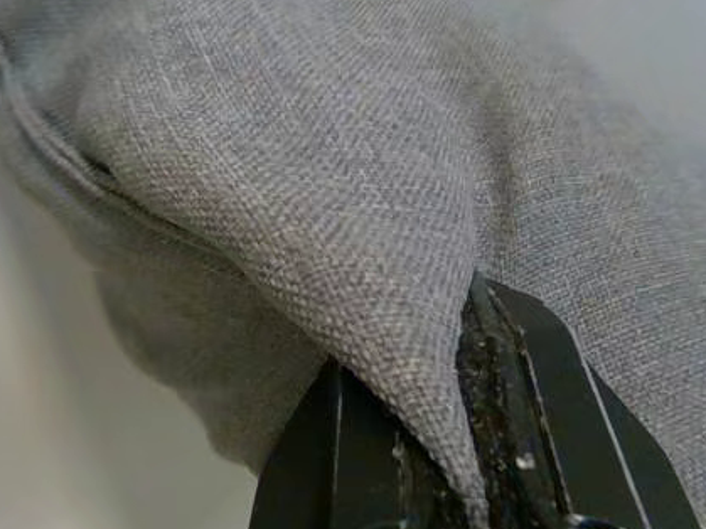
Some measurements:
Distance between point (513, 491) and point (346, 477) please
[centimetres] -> It's about 1.5 cm.
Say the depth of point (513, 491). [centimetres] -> About 6.2 cm.
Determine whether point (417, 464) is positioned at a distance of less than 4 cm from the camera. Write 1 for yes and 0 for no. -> 0
